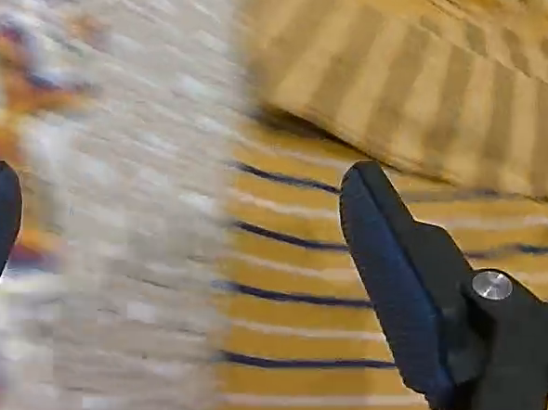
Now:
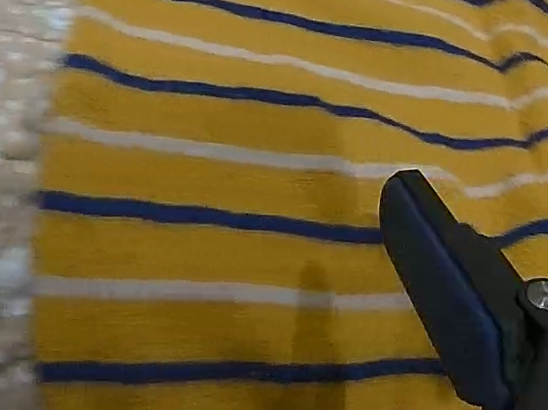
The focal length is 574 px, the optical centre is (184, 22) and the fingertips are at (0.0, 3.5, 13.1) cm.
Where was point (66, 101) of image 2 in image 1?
[222, 380]
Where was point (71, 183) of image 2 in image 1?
out of view
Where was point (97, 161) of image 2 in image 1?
out of view
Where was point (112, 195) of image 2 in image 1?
out of view
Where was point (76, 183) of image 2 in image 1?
out of view
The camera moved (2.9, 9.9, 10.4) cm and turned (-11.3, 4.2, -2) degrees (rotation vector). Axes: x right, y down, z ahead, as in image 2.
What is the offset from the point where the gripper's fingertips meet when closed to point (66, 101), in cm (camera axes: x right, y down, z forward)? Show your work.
Same point in image 1: (222, 380)
Lens distortion: too large to triangulate
Estimated depth ≈ 15.7 cm
Right of the camera = (x - centre x) × depth / focal length = (66 - 184) × 15.7 / 574 = -3.2 cm
Down from the camera = (y - centre y) × depth / focal length = (101 - 22) × 15.7 / 574 = 2.2 cm
Offset = (right, down, depth) - fingertips = (-3.2, 2.2, 15.7) - (0.0, 3.5, 13.1) = (-3.2, -1.3, 2.6) cm
If I closed now, would that point be between the fingertips? no
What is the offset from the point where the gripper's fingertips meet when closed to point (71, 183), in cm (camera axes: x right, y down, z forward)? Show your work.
Same point in image 1: out of view, so can't triangulate
Estimated depth ≈ 14.3 cm
Right of the camera ≈ -2.9 cm
Down from the camera ≈ 4.2 cm
Offset = (right, down, depth) - fingertips = (-2.9, 4.2, 14.3) - (0.0, 3.5, 13.1) = (-2.9, 0.7, 1.2) cm
If I closed now, would that point be between the fingertips? maybe
